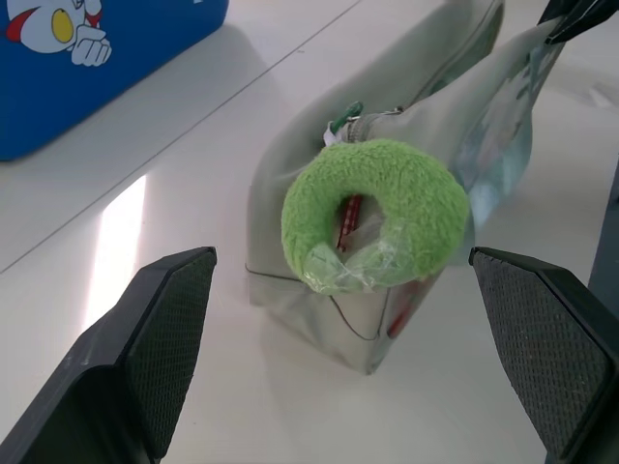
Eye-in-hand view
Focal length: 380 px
### Please tell me the depth of point (589, 323) as seen from the camera. Answer in cm. Round it.
6 cm.

### Please tell me the depth of point (368, 267) as seen from the camera. Answer in cm. Round it.
13 cm.

### Please tell me the depth of point (385, 177) as seen from the camera. Answer in cm. Round it.
13 cm.

### Please tell me the depth of point (308, 26) as seen from the camera. Answer in cm. Round it.
51 cm.

### Please tell me the depth of point (560, 443) as seen from the camera. Answer in cm. Round it.
7 cm.

### Please tell me the depth of point (117, 74) as seen from the camera. Answer in cm. Round it.
39 cm.

